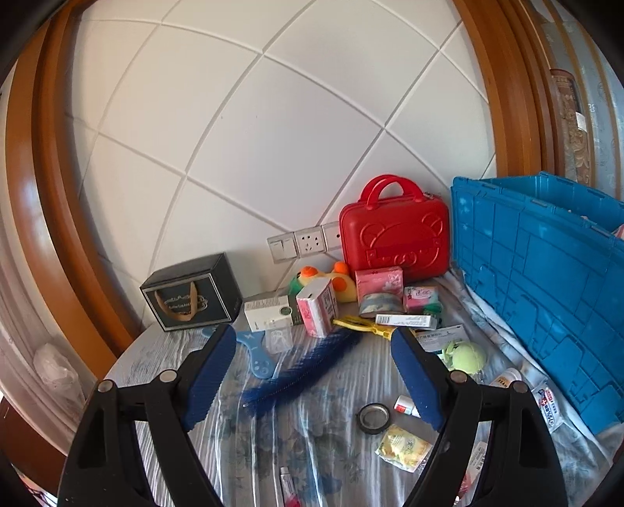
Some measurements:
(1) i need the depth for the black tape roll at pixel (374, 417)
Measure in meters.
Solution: The camera is 0.328 meters from the black tape roll at pixel (374, 417).
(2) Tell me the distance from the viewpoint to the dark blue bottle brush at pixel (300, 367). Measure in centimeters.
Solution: Looks like 44.6 centimeters.
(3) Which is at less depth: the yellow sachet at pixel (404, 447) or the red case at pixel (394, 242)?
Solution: Looks like the yellow sachet.
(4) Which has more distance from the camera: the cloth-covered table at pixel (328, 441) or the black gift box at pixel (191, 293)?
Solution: My answer is the black gift box.
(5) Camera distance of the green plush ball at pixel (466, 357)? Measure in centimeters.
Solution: I'd say 33.7 centimeters.
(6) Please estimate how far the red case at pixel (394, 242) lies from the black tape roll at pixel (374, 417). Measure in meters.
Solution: About 0.408 meters, straight-line.
